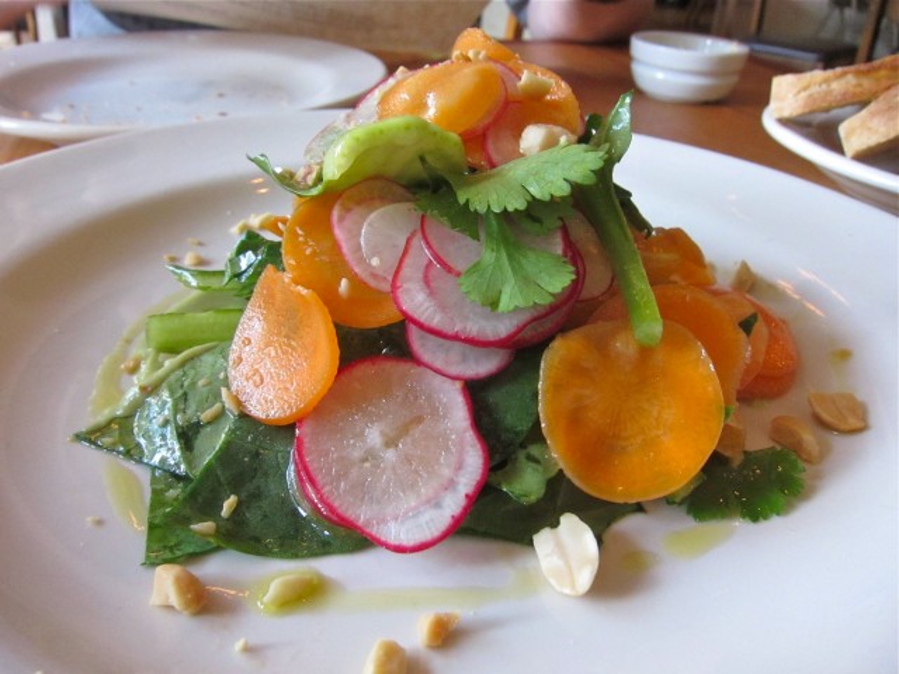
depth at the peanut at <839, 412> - 23.3 cm
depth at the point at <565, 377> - 21.1 cm
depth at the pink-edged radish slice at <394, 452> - 20.7 cm
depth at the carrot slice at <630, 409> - 21.1 cm
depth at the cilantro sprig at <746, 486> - 21.5 cm
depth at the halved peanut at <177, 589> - 19.0 cm
